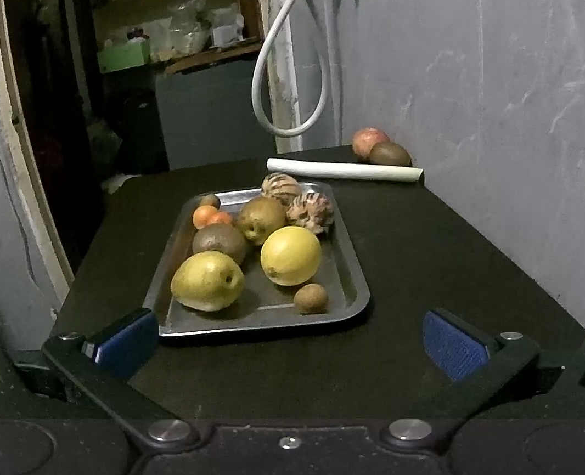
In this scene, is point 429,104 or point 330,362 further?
point 429,104

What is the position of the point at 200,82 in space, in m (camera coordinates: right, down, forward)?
(-0.293, -0.488, 1.217)

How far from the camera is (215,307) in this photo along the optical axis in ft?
1.15

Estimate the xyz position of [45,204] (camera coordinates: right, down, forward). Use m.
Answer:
(-0.684, -0.083, 0.992)

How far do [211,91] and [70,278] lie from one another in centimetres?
72.5

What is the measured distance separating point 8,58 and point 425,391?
111.7cm

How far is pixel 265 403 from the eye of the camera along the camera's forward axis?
0.27 m

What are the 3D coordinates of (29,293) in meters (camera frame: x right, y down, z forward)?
(-0.784, 0.176, 1.047)

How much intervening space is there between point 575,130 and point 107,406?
35.1 cm

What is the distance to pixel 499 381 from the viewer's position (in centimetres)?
7.0

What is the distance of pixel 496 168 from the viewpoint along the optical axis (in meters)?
0.39

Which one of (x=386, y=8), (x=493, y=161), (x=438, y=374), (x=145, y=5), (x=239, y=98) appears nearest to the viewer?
(x=438, y=374)

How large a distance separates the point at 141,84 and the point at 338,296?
1912 mm

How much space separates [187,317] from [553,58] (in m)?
0.39

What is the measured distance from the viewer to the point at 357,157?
673 mm

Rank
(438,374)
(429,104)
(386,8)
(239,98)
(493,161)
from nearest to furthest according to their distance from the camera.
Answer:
(438,374) < (493,161) < (429,104) < (386,8) < (239,98)

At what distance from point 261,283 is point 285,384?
5.19 inches

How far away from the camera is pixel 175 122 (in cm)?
126.8

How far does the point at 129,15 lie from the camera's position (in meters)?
1.77

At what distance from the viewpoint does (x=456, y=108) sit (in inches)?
17.48

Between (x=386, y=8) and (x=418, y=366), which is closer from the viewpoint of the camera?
(x=418, y=366)

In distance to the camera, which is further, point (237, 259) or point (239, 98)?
point (239, 98)

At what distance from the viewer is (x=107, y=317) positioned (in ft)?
1.22
